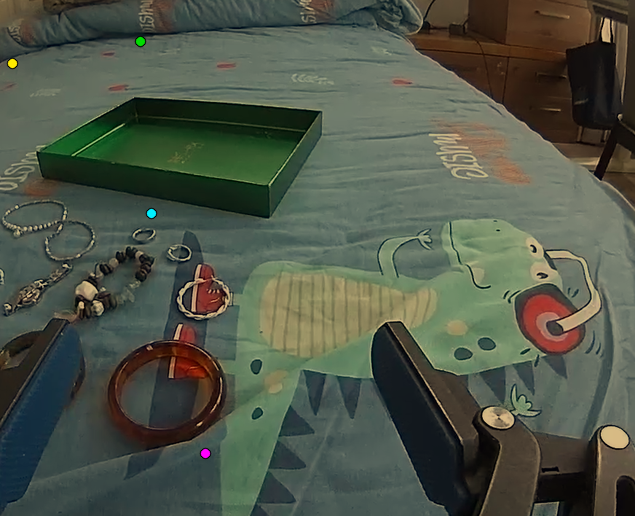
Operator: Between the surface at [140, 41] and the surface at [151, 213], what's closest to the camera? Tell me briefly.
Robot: The surface at [151, 213] is nearer the lens.
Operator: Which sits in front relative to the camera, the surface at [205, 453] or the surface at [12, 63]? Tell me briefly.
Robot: Pretty sure it's the surface at [205, 453].
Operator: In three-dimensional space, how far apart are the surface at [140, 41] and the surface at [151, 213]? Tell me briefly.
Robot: It's about 109.7 centimeters.
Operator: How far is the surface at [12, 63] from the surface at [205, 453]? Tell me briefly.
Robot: Around 149.0 centimeters, point to point.
